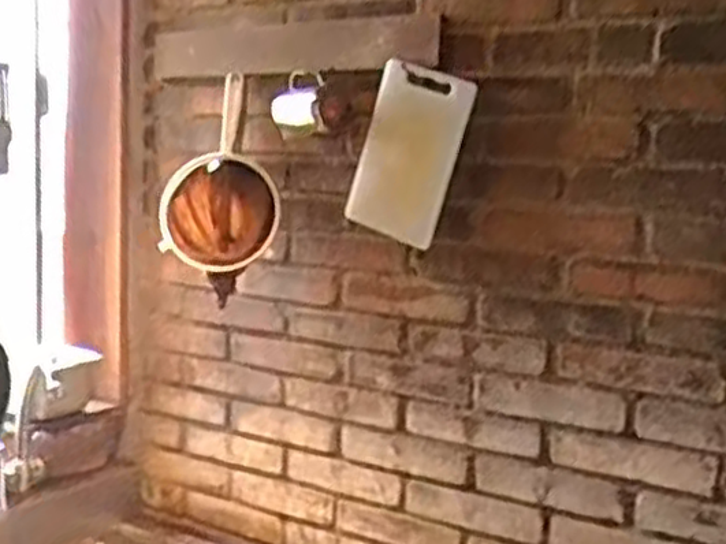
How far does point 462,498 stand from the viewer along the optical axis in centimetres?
141.9

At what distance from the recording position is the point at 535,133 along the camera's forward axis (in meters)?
1.391

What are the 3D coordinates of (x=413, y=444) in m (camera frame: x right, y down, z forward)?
(0.078, 0.266, 1.456)

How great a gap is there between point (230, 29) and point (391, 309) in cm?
57.2

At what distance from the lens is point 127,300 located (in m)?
1.787

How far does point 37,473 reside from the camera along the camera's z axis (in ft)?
4.975

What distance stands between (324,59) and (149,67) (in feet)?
1.377

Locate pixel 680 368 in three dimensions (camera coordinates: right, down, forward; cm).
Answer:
(41.0, 12.4, 123.1)

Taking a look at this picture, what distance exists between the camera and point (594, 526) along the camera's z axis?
1.315 meters

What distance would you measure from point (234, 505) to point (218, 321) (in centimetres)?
33.3

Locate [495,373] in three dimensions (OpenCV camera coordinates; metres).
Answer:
(0.191, 0.147, 1.370)

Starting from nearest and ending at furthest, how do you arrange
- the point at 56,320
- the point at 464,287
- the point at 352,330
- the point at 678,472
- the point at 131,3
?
the point at 678,472 < the point at 464,287 < the point at 352,330 < the point at 131,3 < the point at 56,320

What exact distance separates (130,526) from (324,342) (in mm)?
584

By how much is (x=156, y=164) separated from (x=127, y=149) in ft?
0.260

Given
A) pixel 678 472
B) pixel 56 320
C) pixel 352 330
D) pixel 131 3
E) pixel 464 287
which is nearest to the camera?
pixel 678 472

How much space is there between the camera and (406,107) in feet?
4.572

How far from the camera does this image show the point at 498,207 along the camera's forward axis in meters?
1.389

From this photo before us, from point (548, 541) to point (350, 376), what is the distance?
0.394 m

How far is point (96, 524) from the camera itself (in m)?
1.779

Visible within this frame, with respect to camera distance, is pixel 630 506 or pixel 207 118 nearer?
pixel 630 506

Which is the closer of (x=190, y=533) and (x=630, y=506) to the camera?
(x=630, y=506)

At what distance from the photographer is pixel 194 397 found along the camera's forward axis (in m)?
1.743
